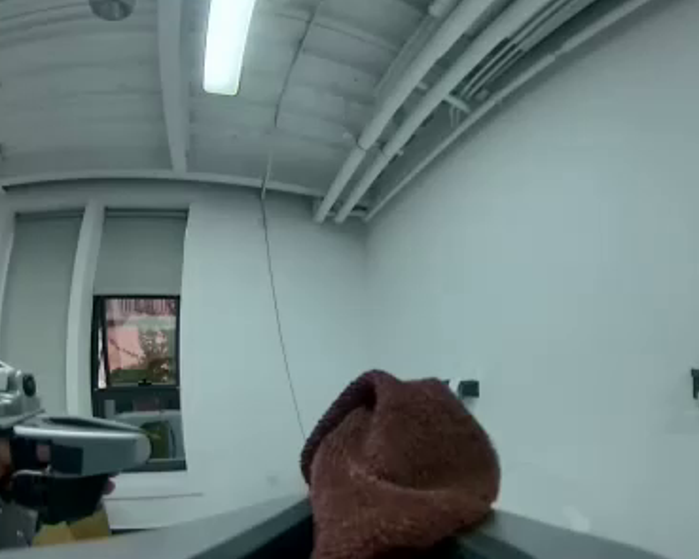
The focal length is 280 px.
- additional distance the spot at (533,196) beyond the spot at (588,163): 9.4 inches.
- additional distance the spot at (249,400) beyond the spot at (546,501): 52.5 inches.
- additional distance the spot at (406,256) beyond the spot at (360,448): 80.0 inches.
- estimated depth of the spot at (190,347): 75.3 inches.
